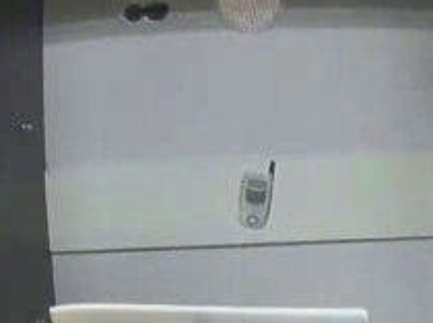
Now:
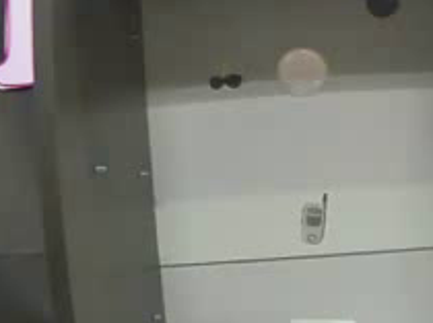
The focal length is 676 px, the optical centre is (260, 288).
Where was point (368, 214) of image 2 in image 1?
[327, 191]
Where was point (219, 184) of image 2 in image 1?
[132, 144]
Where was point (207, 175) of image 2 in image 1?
[116, 133]
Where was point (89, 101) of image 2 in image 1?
out of view
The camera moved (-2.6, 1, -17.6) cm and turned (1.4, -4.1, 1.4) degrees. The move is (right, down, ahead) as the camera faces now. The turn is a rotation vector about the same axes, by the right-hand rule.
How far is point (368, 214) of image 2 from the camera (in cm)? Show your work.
Same point in image 1: (327, 191)
Lens distortion: too large to triangulate
Estimated depth ≈ 69.8 cm
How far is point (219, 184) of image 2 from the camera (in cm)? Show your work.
Same point in image 1: (132, 144)
Lens distortion: too large to triangulate
Estimated depth ≈ 70.3 cm
